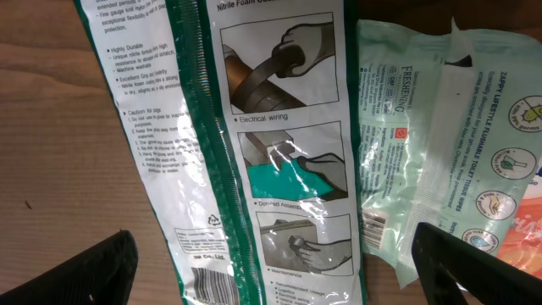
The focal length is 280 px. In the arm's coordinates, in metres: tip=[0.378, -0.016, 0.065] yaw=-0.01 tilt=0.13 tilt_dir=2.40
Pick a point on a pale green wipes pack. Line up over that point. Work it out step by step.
Pale green wipes pack: pixel (450, 105)
Where the gripper would land: (278, 188)
Offset right in the picture ≈ 0.069 m
Offset up in the picture ≈ 0.047 m
Picture right, in the arm's axes = (cos(yaw), sin(yaw)) = (cos(-0.01), sin(-0.01)) = (1.000, -0.010)
Picture up, in the arm's axes = (-sin(yaw), cos(yaw)) = (0.010, 1.000)
Move = offset right × picture right + offset up × picture up = 0.069 × (1.000, -0.010) + 0.047 × (0.010, 1.000) = (0.069, 0.046) m
Goal = tip + move = (0.378, -0.016) + (0.069, 0.046) = (0.447, 0.030) m
Distance to move = √(0.069² + 0.046²) = 0.083 m
Lined up already (within 0.02 m)? 0.083 ≥ 0.02, so no
